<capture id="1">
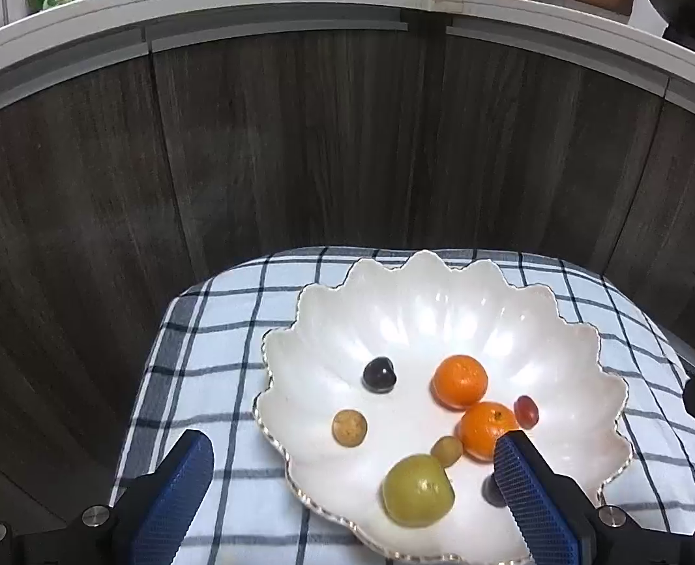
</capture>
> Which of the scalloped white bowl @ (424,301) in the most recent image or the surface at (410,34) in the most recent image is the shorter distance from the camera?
The scalloped white bowl @ (424,301) in the most recent image.
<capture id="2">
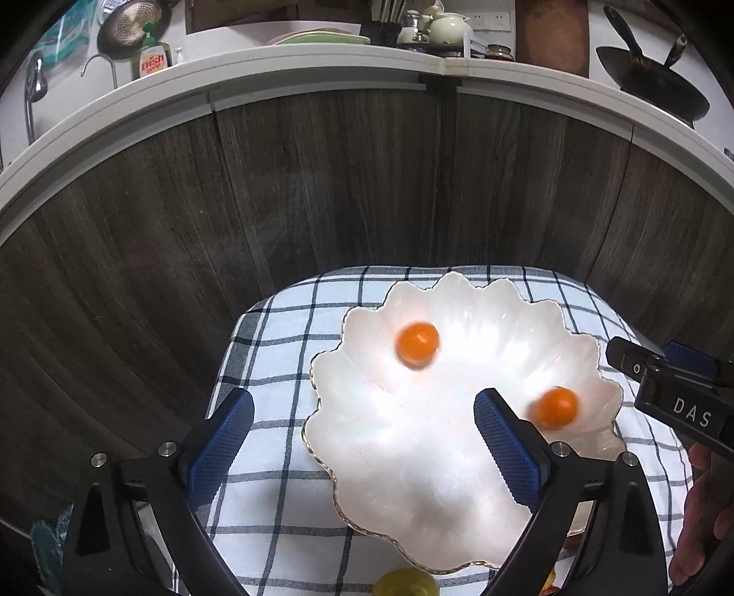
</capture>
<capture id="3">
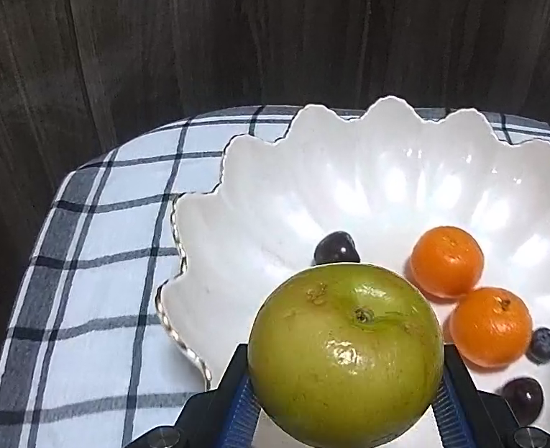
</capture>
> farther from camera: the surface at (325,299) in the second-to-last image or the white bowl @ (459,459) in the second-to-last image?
The surface at (325,299) in the second-to-last image.
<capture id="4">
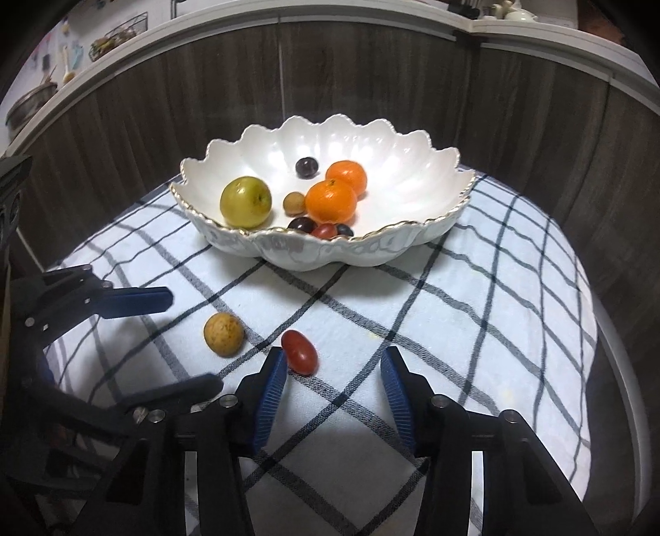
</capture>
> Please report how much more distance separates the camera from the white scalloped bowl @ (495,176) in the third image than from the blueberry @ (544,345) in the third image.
3.1in.
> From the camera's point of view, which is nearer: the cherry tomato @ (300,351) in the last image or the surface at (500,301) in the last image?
The cherry tomato @ (300,351) in the last image.
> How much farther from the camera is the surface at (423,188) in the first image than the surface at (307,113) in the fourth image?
10.3in.
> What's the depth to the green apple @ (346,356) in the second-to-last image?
3.4in.
